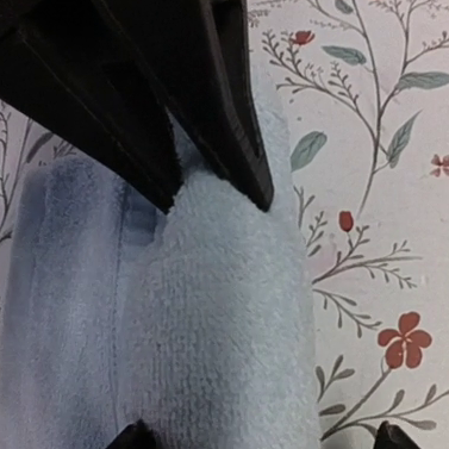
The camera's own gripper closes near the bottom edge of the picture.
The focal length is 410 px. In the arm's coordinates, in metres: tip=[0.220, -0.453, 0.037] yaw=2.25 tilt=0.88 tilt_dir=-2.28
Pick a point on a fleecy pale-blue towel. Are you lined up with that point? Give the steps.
Fleecy pale-blue towel: at (172, 320)
Spot straight below the gripper: (263, 445)
Gap right in the image ≈ -0.019 m
Gap up in the image ≈ 0.029 m
Image right, in the arm's axes = (cos(yaw), sin(yaw)) = (cos(2.25), sin(2.25)) = (-0.628, 0.778)
Image up, in the arm's axes = (-sin(yaw), cos(yaw)) = (-0.778, -0.628)
Move = gap right × image right + gap up × image up = -0.019 × (-0.628, 0.778) + 0.029 × (-0.778, -0.628) = (-0.011, -0.033) m
Goal = tip + move = (0.220, -0.453) + (-0.011, -0.033) = (0.209, -0.486) m
Distance to move = √((-0.011)² + (-0.033)²) = 0.035 m
Lined up (within 0.02 m)? 0.035 ≥ 0.02, so no
